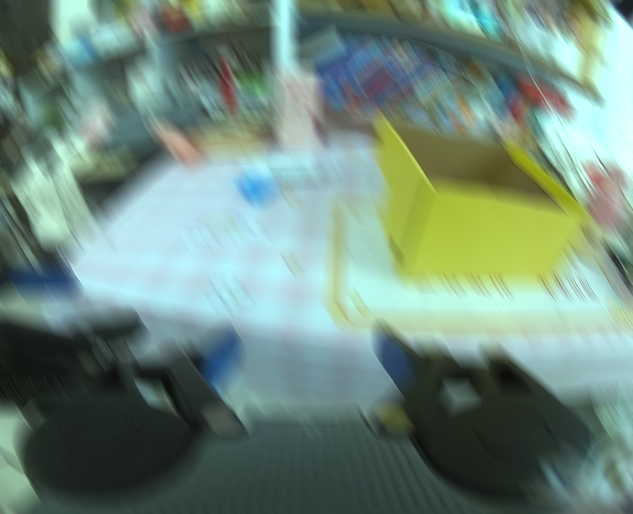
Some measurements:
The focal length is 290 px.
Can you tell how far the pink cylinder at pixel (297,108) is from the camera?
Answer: 504mm
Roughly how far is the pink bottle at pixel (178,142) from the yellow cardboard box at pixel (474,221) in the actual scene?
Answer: 507mm
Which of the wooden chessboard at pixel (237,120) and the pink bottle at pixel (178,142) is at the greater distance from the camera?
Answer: The wooden chessboard
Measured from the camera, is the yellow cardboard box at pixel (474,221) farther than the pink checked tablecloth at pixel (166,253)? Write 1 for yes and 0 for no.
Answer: 0
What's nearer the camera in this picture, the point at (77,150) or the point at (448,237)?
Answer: The point at (448,237)
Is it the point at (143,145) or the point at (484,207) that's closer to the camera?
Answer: The point at (484,207)
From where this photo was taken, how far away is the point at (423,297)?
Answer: 290mm
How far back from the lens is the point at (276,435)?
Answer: 52mm
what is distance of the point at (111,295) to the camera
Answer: 276mm
